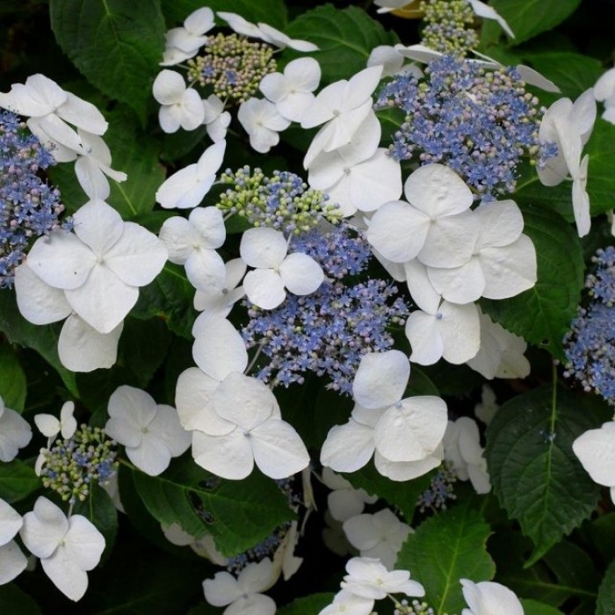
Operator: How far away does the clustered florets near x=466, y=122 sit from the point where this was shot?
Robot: Roughly 63.2cm.
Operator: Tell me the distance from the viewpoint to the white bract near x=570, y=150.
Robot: Roughly 64.2cm.
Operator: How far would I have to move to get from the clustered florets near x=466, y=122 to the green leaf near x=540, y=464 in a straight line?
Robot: Roughly 19.3cm.
